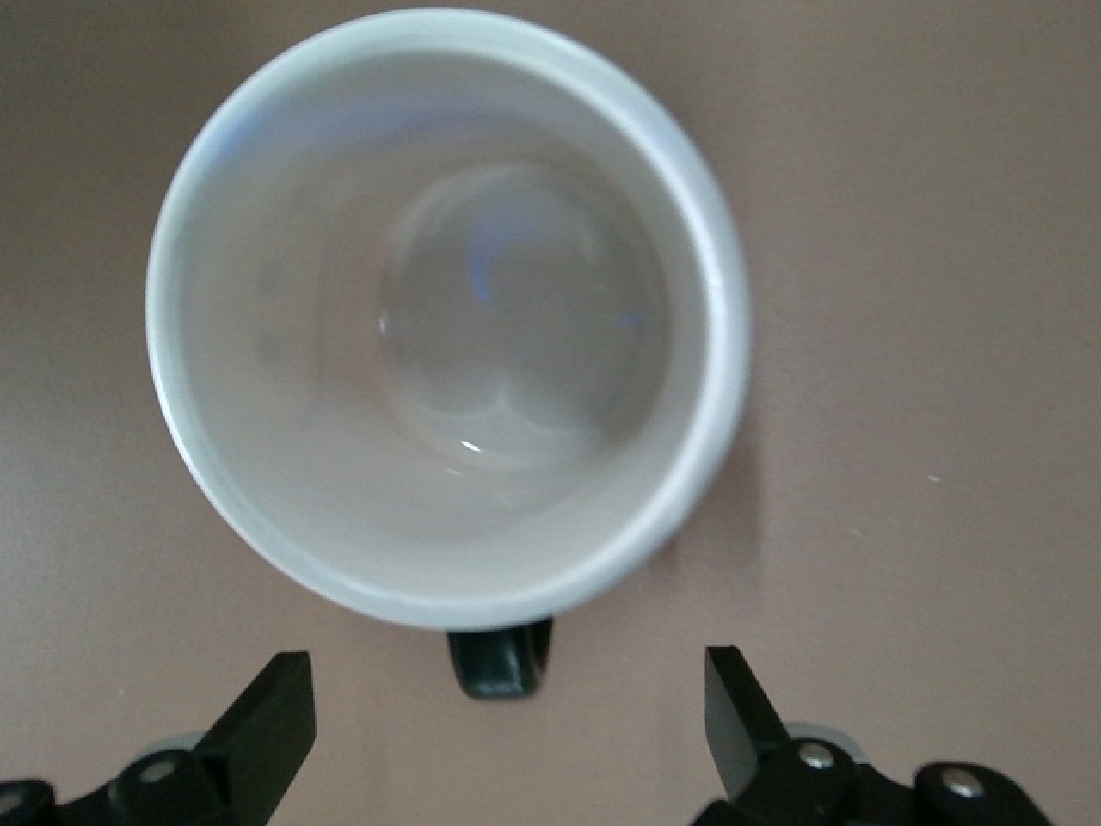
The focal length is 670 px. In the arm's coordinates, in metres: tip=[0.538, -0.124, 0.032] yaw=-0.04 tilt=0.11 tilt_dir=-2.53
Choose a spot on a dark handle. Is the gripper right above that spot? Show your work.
Dark handle: at (499, 659)
Spot straight below the gripper: (510, 658)
Offset right in the image ≈ 0.002 m
Offset up in the image ≈ 0.012 m
Image right, in the arm's axes = (cos(yaw), sin(yaw)) = (cos(-0.04), sin(-0.04)) = (0.999, -0.040)
Image up, in the arm's axes = (-sin(yaw), cos(yaw)) = (0.040, 0.999)
Move = offset right · image right + offset up · image up = 0.002 · (0.999, -0.040) + 0.012 · (0.040, 0.999) = (0.002, 0.012) m
Target = tip + move = (0.538, -0.124) + (0.002, 0.012) = (0.540, -0.112) m
Length of the move = √(0.002² + 0.012²) = 0.012 m
Lined up (within 0.02 m)? 0.012 < 0.02, so yes
